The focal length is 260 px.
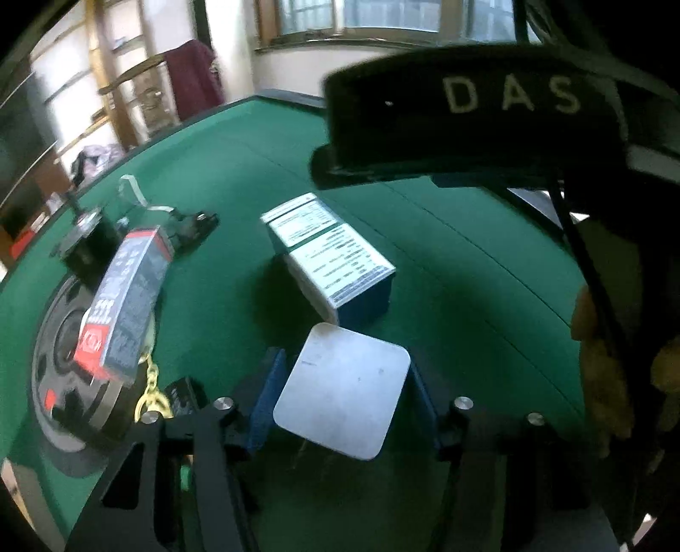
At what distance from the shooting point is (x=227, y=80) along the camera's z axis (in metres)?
1.126

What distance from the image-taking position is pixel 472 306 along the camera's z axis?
0.486 feet

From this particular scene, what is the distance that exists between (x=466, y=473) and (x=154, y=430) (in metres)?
0.088

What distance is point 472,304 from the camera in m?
0.149

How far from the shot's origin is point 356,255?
0.404 ft

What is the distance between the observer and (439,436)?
65 millimetres

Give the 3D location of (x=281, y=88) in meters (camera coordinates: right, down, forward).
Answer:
(-0.385, -1.283, 1.283)

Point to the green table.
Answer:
(446, 263)

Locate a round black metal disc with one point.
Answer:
(64, 361)

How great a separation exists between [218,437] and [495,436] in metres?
0.081

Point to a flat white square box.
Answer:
(342,389)

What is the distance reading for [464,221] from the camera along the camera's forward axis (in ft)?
0.625

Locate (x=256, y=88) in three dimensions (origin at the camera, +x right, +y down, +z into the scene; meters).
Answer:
(-0.598, -1.393, 1.353)

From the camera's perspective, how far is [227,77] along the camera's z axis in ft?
3.641

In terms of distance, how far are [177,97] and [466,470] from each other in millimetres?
1237

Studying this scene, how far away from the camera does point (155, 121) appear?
692 mm

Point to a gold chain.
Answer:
(151, 391)
